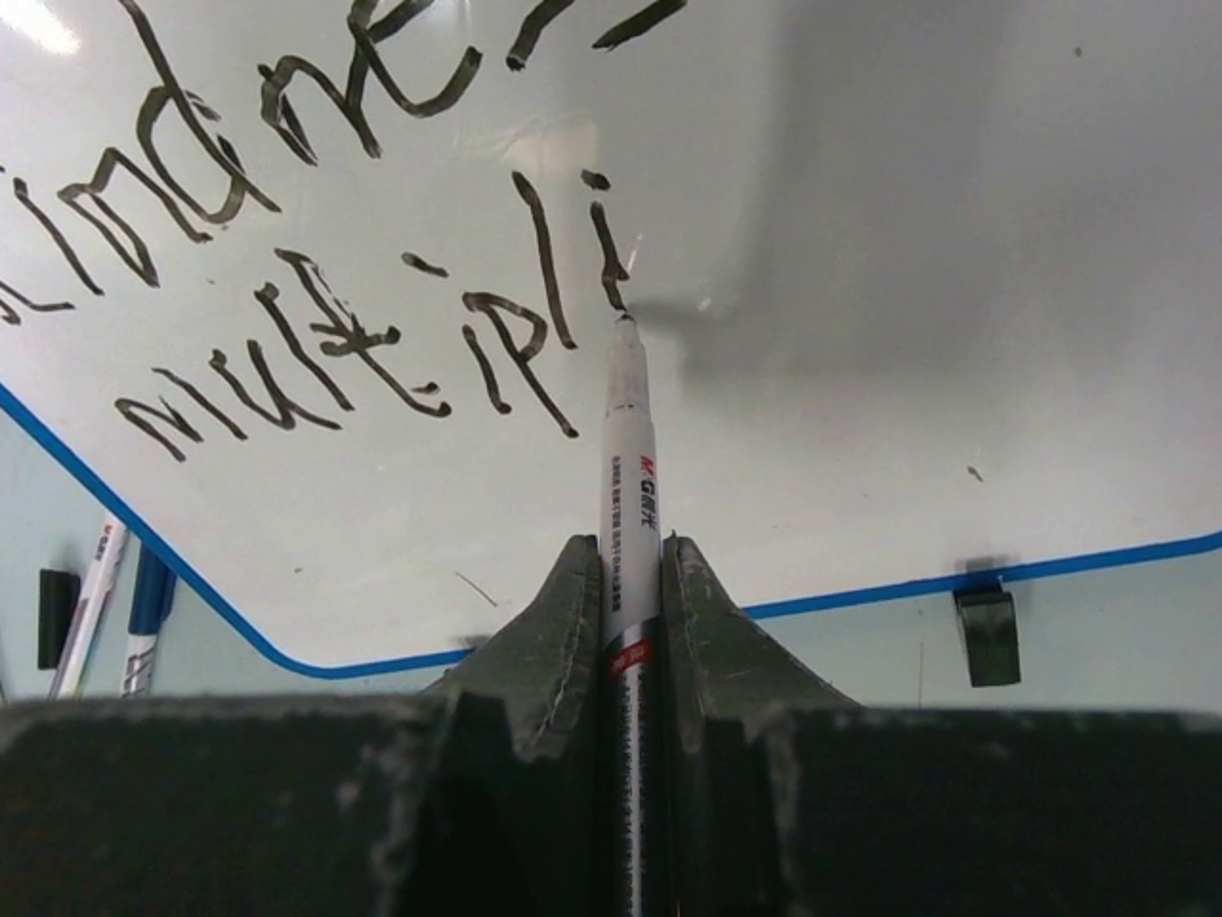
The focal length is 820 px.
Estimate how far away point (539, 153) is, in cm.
15.1
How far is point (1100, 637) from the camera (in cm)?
22.0
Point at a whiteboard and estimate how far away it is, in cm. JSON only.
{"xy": [963, 228], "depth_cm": 15.4}
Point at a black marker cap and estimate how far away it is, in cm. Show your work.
Pixel: (58, 583)
Edge pixels: (57, 668), (59, 572)
Size in pixels = √((59 - 57)² + (668 - 572)²) = 96 px
Actual size ≈ 3.9 cm
Depth = focal length × actual size / size in pixels = 820 × 3.9 / 96 = 33.3 cm
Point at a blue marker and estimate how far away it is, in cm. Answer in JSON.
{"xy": [147, 602], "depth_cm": 32.5}
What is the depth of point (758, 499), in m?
0.205
